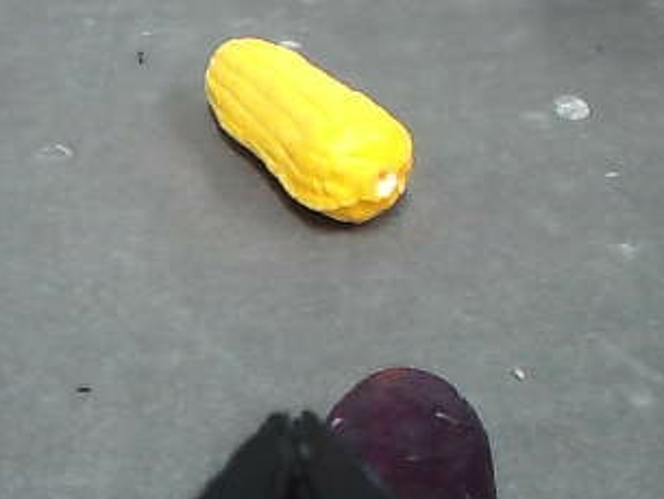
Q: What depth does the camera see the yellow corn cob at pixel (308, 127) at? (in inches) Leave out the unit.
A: 14.3
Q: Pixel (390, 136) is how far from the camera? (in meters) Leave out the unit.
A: 0.362
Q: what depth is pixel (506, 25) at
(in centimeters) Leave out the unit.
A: 53.5
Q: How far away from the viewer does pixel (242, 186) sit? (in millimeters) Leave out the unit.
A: 398
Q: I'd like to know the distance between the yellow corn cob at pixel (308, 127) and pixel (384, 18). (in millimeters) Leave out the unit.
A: 200
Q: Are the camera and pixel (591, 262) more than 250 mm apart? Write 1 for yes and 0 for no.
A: 1
